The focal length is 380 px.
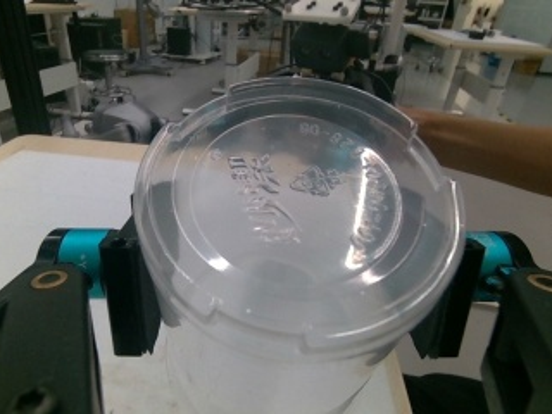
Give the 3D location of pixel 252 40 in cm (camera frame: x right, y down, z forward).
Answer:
(-20.0, -139.0, 311.3)

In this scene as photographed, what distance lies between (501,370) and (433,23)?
11.929ft

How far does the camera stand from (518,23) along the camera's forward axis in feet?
14.31

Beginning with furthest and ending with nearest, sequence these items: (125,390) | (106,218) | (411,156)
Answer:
1. (106,218)
2. (125,390)
3. (411,156)

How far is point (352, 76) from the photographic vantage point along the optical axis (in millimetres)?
292

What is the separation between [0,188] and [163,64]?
3830 mm

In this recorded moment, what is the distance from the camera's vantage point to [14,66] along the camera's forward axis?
1.09 metres

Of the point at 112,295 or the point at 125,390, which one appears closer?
the point at 112,295

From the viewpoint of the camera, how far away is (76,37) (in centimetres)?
314.5

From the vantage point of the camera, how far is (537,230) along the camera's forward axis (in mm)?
1691

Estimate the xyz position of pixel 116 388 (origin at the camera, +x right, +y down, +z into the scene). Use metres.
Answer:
(-0.107, 0.122, 0.240)

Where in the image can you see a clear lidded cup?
(297,225)

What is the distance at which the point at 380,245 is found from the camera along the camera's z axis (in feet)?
0.25

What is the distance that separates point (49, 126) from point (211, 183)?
55.78 inches

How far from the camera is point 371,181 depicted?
85mm

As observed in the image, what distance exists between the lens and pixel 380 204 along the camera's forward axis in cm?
8.3

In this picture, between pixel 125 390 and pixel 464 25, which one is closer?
pixel 125 390

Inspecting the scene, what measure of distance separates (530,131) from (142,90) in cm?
319.1
